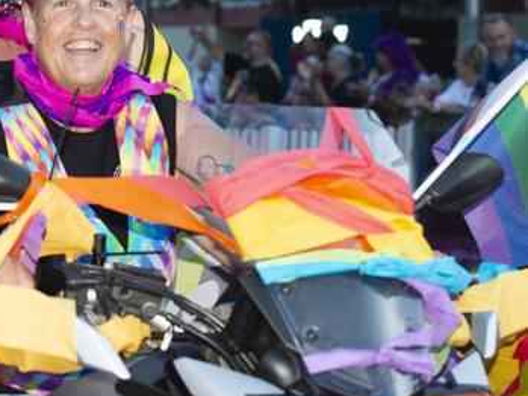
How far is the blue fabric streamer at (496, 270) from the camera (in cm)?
322.3
